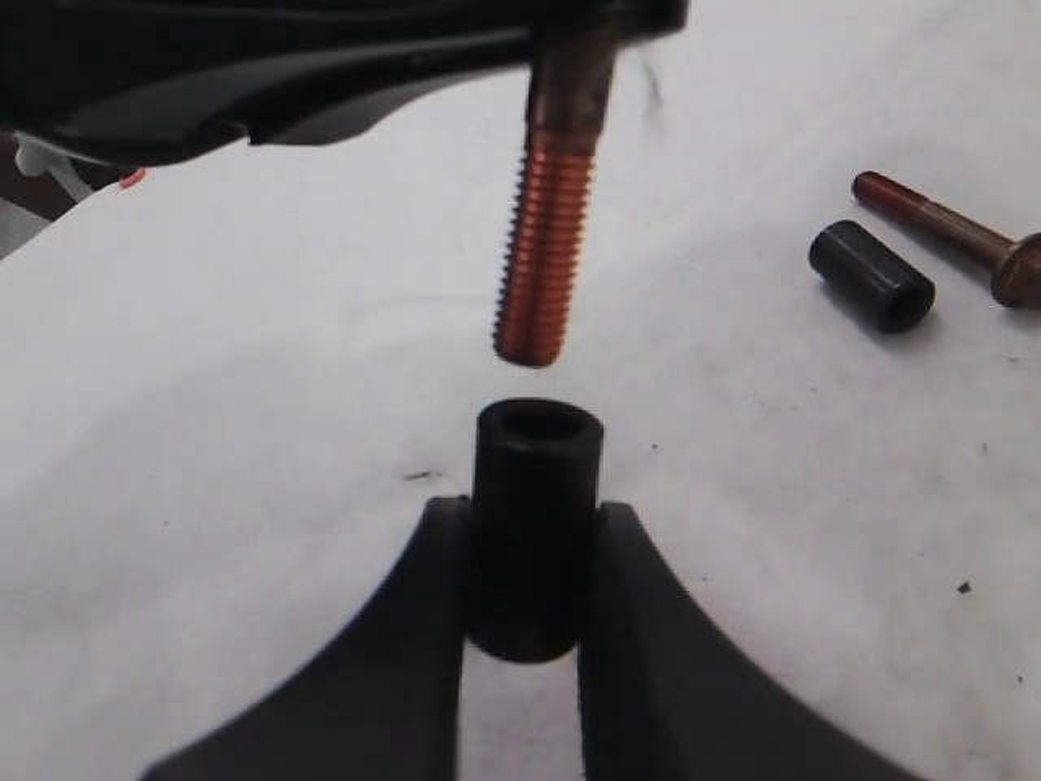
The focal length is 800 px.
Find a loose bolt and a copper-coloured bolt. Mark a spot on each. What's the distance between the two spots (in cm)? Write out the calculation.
Loose bolt: pixel (960, 236), depth ≈ 22.2 cm
Copper-coloured bolt: pixel (552, 244), depth ≈ 11.0 cm
Offset across the image ≈ 11.7 cm
Depth offset = 22.2 − 11.0 = 11.2 cm
Distance = √(offset across the image² + depth offset²) = √(11.7² + 11.2²) = 16.2 cm
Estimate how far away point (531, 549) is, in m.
0.108
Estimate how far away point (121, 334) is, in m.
0.407
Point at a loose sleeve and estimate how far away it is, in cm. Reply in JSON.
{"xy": [874, 274], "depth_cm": 21.9}
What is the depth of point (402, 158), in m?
0.410
